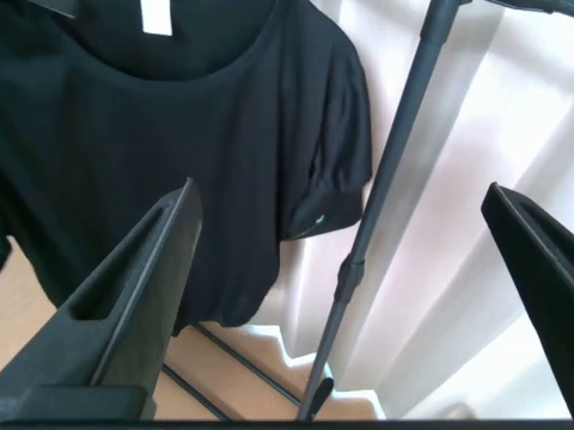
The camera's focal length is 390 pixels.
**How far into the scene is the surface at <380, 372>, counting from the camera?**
Maybe 112.1cm.

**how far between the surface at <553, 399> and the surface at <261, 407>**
Around 77.9cm.

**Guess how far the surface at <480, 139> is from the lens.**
The surface at <480, 139> sits about 50.1cm away.

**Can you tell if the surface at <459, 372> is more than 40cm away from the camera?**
yes

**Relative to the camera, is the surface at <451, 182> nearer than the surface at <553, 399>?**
yes

